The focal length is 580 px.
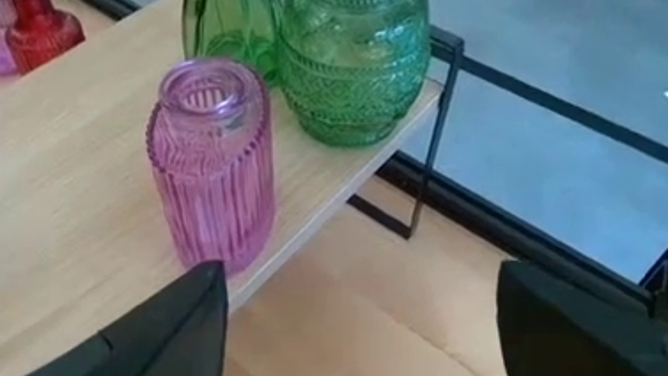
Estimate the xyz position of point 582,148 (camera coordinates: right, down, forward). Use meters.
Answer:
(0.724, -0.116, 1.719)

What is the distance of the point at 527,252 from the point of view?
431 millimetres

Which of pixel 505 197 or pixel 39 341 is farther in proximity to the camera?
pixel 505 197

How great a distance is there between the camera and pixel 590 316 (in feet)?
0.27

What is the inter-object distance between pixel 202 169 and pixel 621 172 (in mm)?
1691

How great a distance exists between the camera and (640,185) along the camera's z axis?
1.63m

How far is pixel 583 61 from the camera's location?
78.45 inches

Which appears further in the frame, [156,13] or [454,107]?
[454,107]

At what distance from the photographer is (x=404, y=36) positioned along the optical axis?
0.837 ft

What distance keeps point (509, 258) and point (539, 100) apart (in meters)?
1.54

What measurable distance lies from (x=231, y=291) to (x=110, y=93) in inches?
5.94

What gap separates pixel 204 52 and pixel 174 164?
4.78 inches

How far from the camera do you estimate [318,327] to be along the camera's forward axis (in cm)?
39.3

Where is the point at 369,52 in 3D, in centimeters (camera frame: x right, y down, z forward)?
(1.5, -5.9, 25.3)

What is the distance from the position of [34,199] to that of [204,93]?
122 mm

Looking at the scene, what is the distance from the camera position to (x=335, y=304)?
0.41 m

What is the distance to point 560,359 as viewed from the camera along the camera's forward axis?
0.08 metres

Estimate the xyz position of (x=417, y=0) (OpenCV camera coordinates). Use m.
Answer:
(0.036, -0.083, 0.257)

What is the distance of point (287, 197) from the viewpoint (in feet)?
0.91

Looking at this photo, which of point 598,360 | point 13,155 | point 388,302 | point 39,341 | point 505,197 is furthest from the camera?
point 505,197

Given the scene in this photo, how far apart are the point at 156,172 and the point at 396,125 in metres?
0.15

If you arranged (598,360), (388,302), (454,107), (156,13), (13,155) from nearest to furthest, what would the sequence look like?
(598,360) < (13,155) < (156,13) < (388,302) < (454,107)

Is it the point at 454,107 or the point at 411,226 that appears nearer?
the point at 411,226
